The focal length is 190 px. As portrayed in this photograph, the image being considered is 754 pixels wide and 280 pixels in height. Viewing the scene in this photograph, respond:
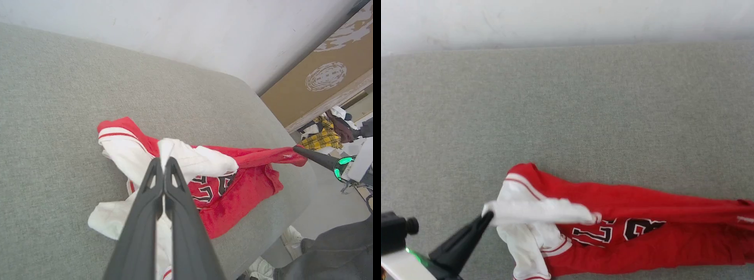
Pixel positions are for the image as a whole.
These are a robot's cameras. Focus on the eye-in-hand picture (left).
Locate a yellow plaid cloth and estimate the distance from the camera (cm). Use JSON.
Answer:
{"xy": [324, 136], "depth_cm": 147.0}

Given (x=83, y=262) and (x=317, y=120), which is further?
(x=317, y=120)

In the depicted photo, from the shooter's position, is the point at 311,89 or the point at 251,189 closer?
the point at 251,189

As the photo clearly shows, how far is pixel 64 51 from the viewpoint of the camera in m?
0.31

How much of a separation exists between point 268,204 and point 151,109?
0.978ft

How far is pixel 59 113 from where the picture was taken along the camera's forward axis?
0.23m

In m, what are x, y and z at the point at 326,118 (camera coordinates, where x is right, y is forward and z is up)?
(1.050, 1.502, 0.163)

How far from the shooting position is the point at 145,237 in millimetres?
61

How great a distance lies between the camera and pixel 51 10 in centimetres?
40.8

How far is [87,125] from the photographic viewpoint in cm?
24.1

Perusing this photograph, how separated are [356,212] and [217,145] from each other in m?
1.81

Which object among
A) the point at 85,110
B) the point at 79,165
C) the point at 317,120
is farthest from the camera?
the point at 317,120

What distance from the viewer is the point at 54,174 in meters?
0.19

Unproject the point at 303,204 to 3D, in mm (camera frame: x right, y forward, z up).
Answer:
(291, 500, -159)

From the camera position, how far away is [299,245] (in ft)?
2.97

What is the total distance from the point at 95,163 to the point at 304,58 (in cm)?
123.8

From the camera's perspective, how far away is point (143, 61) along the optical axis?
1.396 feet

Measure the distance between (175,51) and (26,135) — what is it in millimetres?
608
